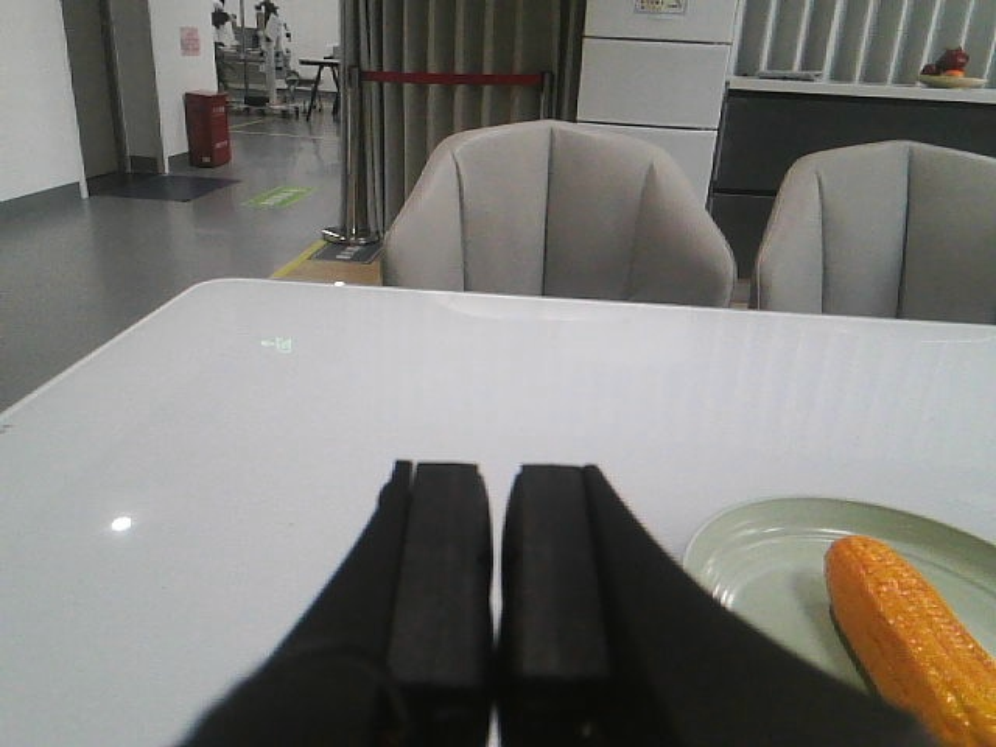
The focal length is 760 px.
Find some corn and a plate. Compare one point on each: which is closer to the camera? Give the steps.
Corn: pixel (925, 662), depth ≈ 30.6 cm
Plate: pixel (755, 556), depth ≈ 41.6 cm
Compare the depths: 30.6 < 41.6
Closer to the camera: corn
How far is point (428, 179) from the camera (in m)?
1.08
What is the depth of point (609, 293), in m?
1.13
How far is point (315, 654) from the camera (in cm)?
7.1
